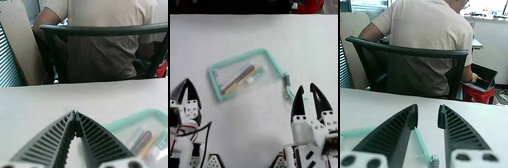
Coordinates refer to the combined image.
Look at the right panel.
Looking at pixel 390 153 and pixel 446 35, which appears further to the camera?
pixel 446 35

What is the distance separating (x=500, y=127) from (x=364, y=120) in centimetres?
38.8

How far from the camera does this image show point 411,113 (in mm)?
118

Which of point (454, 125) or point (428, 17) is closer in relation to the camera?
point (454, 125)

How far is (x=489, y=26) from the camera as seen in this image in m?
1.996

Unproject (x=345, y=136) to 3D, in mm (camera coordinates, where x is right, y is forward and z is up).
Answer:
(-198, 404, -134)

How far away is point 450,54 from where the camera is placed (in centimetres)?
56.5

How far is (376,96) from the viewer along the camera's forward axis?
568 mm

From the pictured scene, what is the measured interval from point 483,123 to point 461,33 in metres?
0.380

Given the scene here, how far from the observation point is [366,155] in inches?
2.86

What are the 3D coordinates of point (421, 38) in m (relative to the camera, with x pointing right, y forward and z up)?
(-0.009, 0.653, 0.186)

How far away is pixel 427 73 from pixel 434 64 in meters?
0.049

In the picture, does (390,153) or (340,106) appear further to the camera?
(340,106)

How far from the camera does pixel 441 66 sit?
62.7 centimetres

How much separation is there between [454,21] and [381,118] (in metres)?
0.471

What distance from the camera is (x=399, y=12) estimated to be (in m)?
0.661

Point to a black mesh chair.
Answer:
(413, 70)

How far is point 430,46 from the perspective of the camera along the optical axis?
2.161 feet
